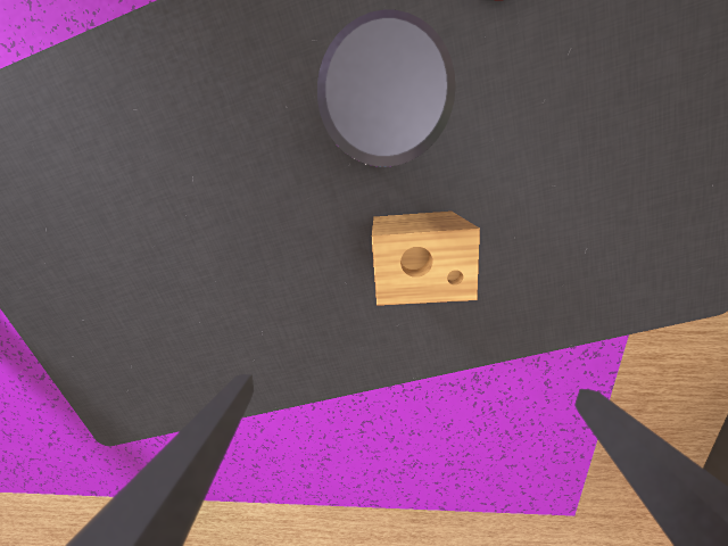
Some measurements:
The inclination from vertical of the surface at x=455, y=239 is 90 degrees.
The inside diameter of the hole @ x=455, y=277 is 1.0cm.
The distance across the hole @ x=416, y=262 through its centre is 2.0cm.
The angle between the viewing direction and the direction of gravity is 19 degrees.
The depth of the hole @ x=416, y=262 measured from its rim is 1.5cm.
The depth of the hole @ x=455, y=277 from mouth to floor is 0.9cm.
